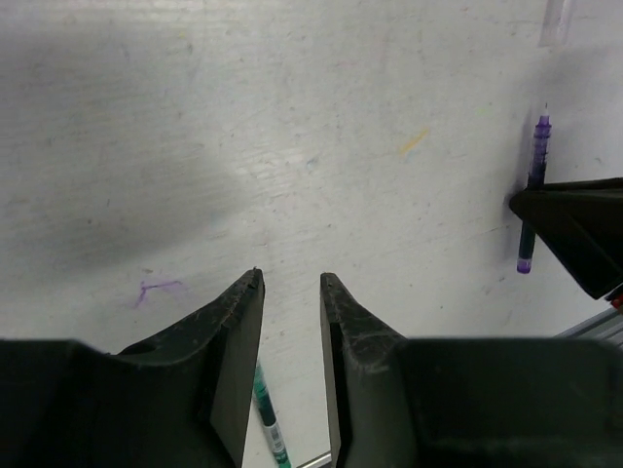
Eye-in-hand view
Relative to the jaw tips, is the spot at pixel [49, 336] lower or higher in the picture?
lower
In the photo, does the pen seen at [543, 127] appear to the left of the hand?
nope
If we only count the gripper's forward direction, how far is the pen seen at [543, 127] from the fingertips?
130 mm
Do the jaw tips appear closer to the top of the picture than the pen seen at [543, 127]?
nope
